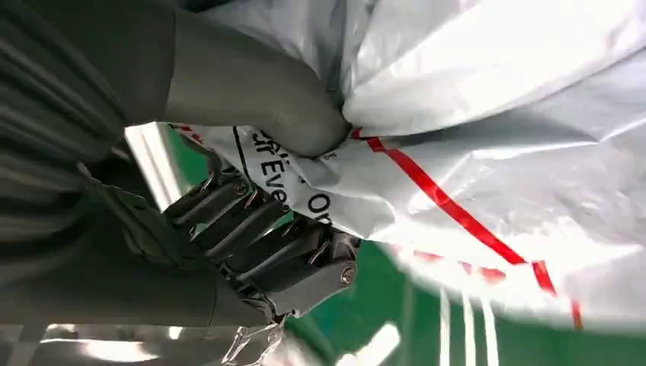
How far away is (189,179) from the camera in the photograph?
39.6cm

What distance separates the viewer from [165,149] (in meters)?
0.359
